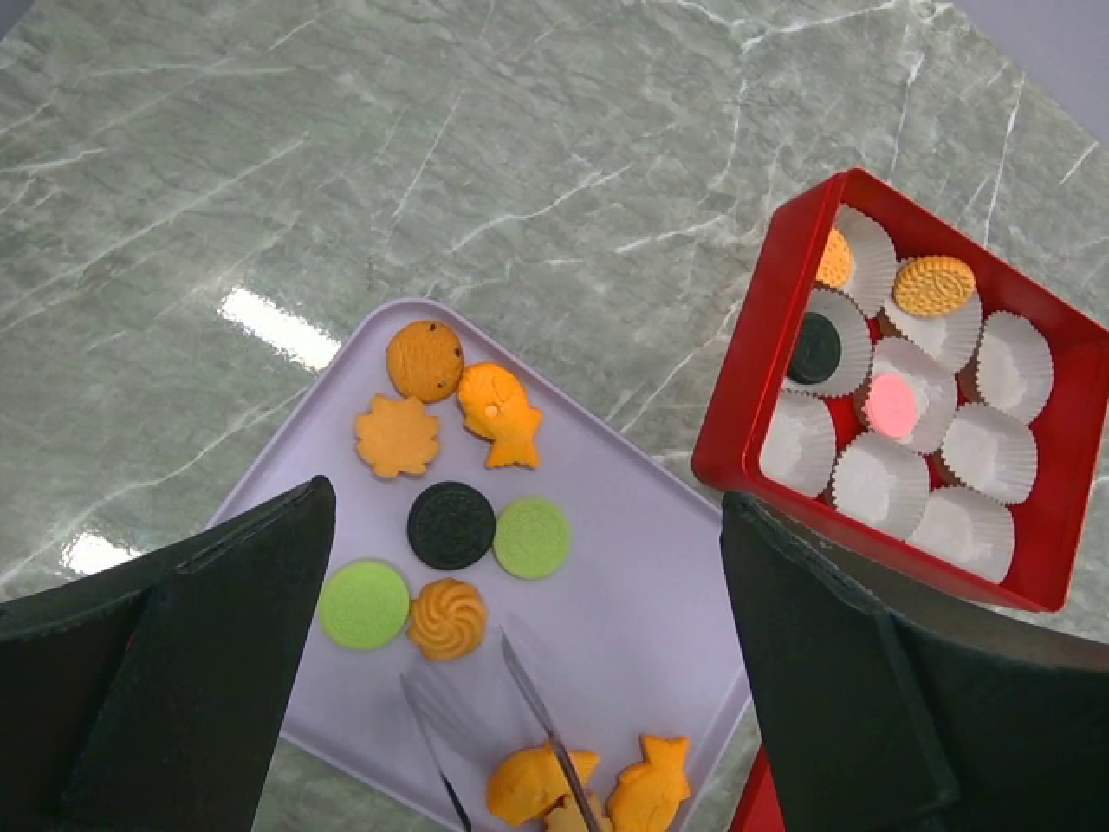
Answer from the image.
Question: To reach the green disc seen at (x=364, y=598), does the lilac plastic tray seen at (x=626, y=637) need to go left or right, judging by the image?
Answer: left

Question: Getting the black cookie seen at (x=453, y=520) to the lilac plastic tray seen at (x=626, y=637) means moving it which way on screen, right or left?
Answer: right

Question: is the black cookie less than 2.6 inches across
Return a boolean.
Answer: true

